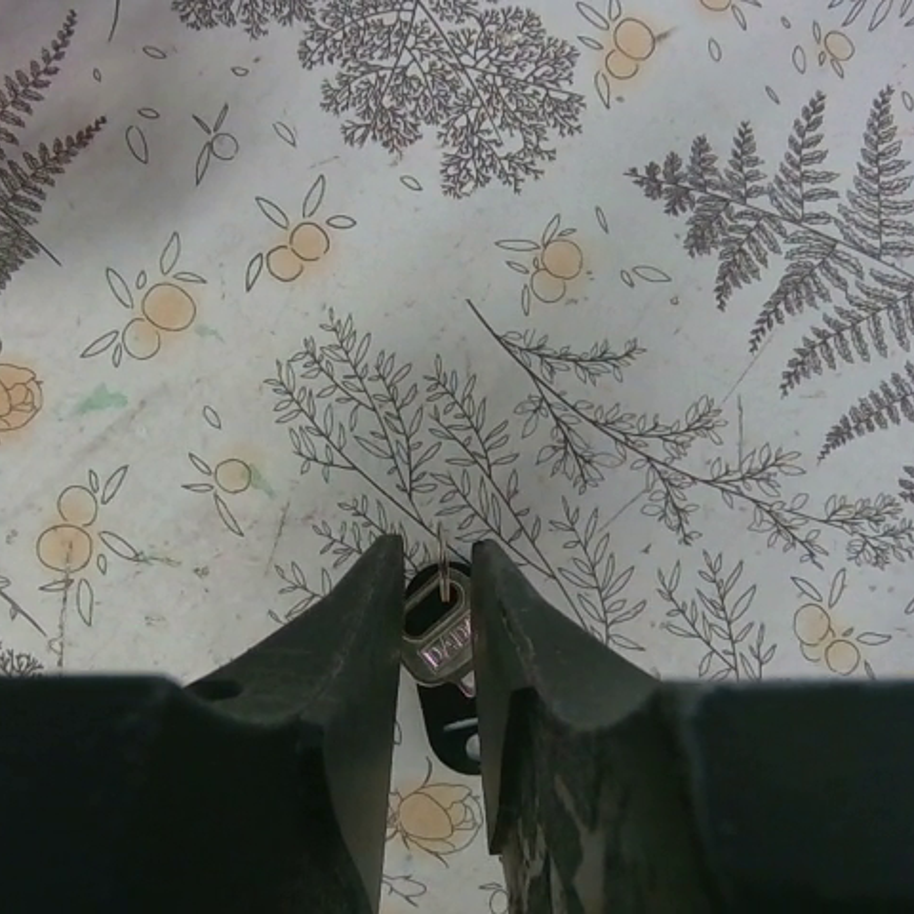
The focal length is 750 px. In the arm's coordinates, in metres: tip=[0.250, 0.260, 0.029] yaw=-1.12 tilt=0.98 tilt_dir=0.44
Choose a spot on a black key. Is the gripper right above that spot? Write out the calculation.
Black key: at (437, 646)
Spot straight below the gripper: (434, 556)
Gap right in the image ≈ 0.000 m
Gap up in the image ≈ -0.020 m
Image right, in the arm's axes = (cos(yaw), sin(yaw)) = (cos(-1.12), sin(-1.12)) = (0.436, -0.900)
Image up, in the arm's axes = (-sin(yaw), cos(yaw)) = (0.900, 0.436)
Move = gap right × image right + gap up × image up = 0.000 × (0.436, -0.900) + (-0.020) × (0.900, 0.436) = (-0.018, -0.009) m
Goal = tip + move = (0.250, 0.260) + (-0.018, -0.009) = (0.232, 0.251) m
Length of the move = √((-0.018)² + (-0.009)²) = 0.02012 m
Lined up (within 0.02 m)? 0.02012 ≥ 0.02, so no
